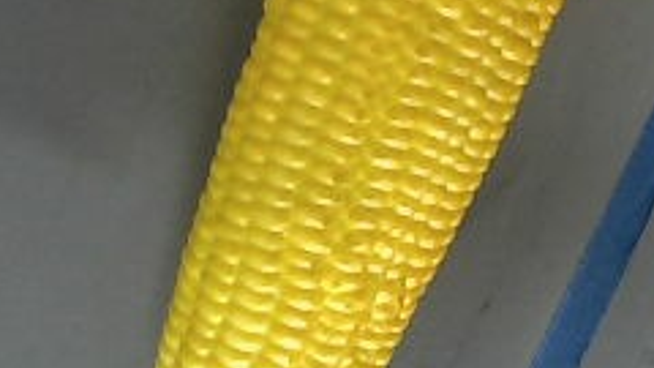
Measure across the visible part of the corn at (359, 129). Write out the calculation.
True size ≈ 4.6 cm
Edge pixels: (238, 83), (479, 176)
Apparent size = √((479 − 238)² + (176 − 83)²) = 258 px
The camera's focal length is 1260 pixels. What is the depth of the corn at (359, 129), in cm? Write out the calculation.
Distance from the camera = focal length × true size ÷ apparent size = 1260 × 4.6 ÷ 258 = 22.5 cm
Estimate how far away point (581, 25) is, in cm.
25.9
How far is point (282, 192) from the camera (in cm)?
21.5
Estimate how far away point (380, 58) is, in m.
0.212
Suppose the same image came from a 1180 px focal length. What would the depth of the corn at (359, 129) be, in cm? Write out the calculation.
Distance from the camera = focal length × true size ÷ apparent size = 1180 × 4.6 ÷ 258 = 21.0 cm
